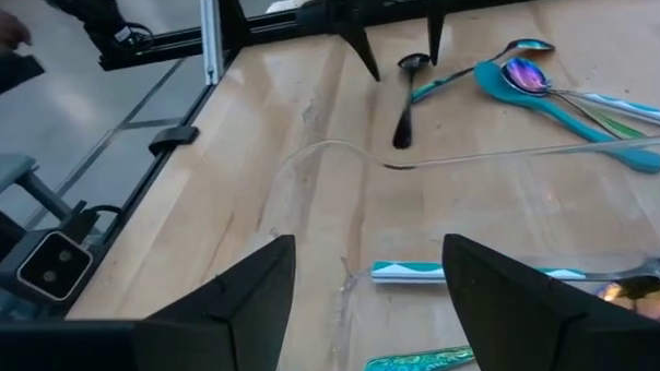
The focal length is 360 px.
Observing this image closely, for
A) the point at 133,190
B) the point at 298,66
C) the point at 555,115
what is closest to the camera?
the point at 555,115

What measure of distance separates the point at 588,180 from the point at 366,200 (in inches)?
6.46

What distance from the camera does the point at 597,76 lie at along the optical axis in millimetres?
328

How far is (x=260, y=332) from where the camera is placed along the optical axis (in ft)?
0.241

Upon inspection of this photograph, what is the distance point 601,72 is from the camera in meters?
0.332

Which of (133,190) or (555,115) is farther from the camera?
(133,190)

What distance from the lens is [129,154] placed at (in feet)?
6.727

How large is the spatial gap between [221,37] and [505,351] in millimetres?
555

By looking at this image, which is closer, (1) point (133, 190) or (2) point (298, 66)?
(1) point (133, 190)

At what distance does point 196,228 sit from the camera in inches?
12.39

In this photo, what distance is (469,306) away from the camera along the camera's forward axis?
8.8 cm

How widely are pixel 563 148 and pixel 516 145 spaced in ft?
0.112

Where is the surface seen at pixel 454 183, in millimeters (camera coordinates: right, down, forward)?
(99, -1, 282)

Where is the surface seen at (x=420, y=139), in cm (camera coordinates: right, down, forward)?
(8.4, -4.3, 32.8)

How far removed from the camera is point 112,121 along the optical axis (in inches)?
93.74

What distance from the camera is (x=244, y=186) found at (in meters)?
0.339

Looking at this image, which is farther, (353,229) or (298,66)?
(298,66)

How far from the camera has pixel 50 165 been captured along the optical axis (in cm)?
215.8

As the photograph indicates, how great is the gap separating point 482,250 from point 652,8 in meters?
0.481

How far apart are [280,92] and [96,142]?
7.433 feet

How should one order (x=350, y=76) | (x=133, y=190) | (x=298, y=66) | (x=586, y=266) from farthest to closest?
(x=298, y=66) > (x=350, y=76) > (x=133, y=190) > (x=586, y=266)

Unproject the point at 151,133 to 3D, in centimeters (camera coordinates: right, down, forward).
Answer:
(-108.5, -31.5, 214.7)

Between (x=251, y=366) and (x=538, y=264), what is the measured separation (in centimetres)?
21.2
